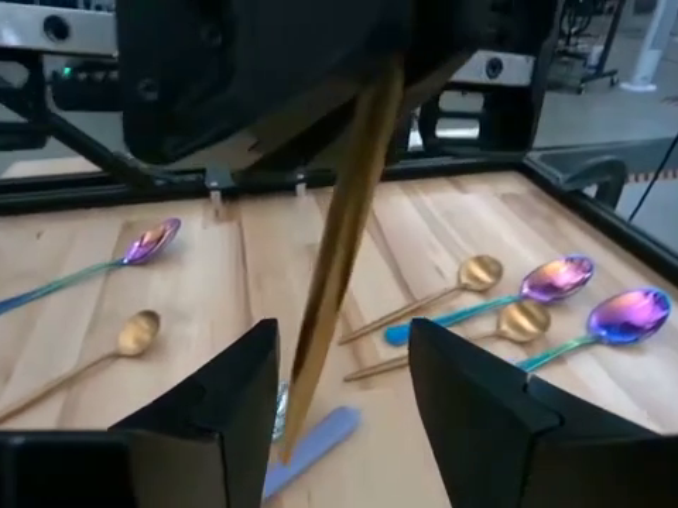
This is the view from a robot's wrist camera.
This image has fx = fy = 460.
<question>Which sits closer to the camera, the point at <512, 178> or the point at <673, 213>, in this frame?</question>
<answer>point at <512, 178></answer>
<question>For the point at <584, 45> and the point at <622, 129>, which is farther from the camera?</question>
<answer>point at <584, 45></answer>
<question>Say which is nearer to the lens: the point at <574, 72> or the point at <653, 383>.</question>
<answer>point at <653, 383></answer>
<question>how far away is the point at <656, 295> from the camera in this shot
I need it in feet.</question>
<answer>1.3</answer>
